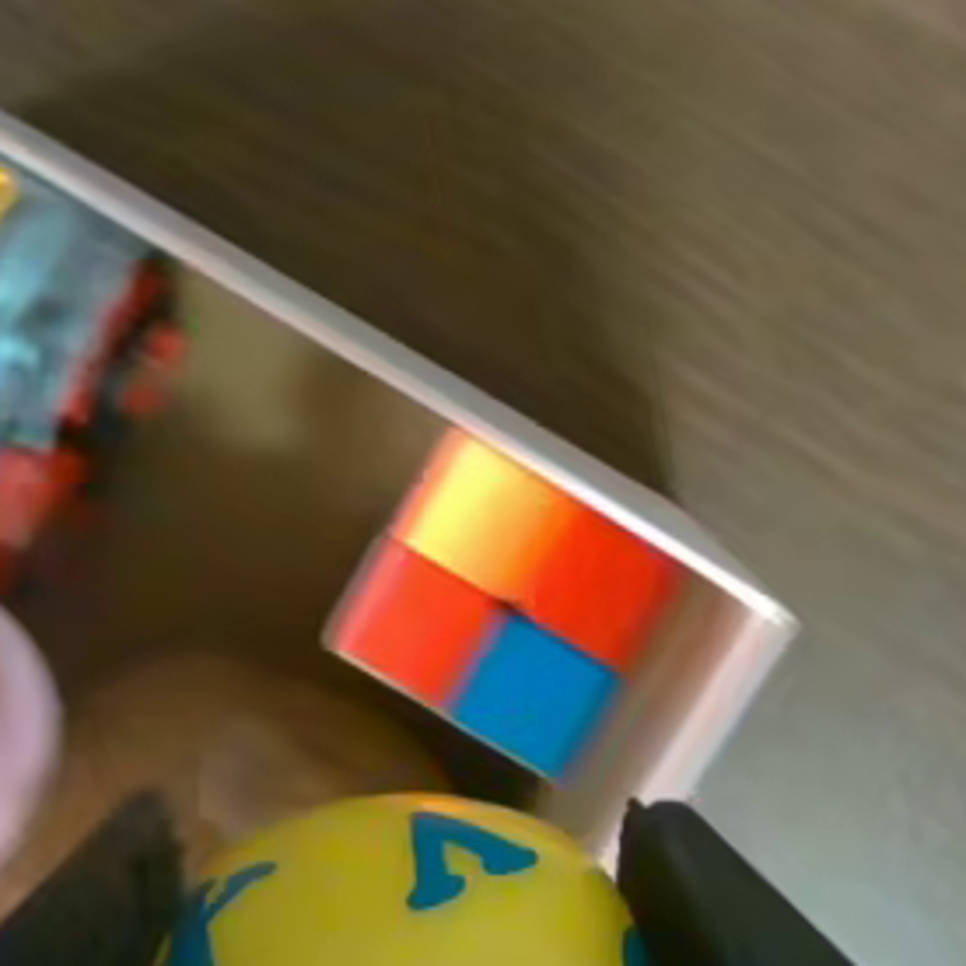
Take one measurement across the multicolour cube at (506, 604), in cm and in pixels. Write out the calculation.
Actual span ≈ 5.0 cm
Endpoints: (390, 535), (621, 673)
Apparent span = √((621 − 390)² + (673 − 535)²) = 269 px
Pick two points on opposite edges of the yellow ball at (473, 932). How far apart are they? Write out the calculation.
Actual span ≈ 3.4 cm
Endpoints: (176, 932), (635, 932)
Apparent span = 635 − 176 = 459 px
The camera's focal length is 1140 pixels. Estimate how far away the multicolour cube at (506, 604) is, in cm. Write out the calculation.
Distance from the camera = focal length × actual span / apparent span = 1140 × 5.0 / 269 = 21.2 cm
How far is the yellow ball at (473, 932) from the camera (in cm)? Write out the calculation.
Distance from the camera = focal length × actual span / apparent span = 1140 × 3.4 / 459 = 8.4 cm
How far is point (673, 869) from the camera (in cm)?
7.9
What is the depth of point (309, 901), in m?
0.08
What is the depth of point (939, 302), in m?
0.26
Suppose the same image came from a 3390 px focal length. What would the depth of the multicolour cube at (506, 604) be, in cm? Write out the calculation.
Distance from the camera = focal length × actual span / apparent span = 3390 × 5.0 / 269 = 63.0 cm
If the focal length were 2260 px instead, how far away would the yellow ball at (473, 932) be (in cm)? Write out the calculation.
Distance from the camera = focal length × actual span / apparent span = 2260 × 3.4 / 459 = 16.7 cm
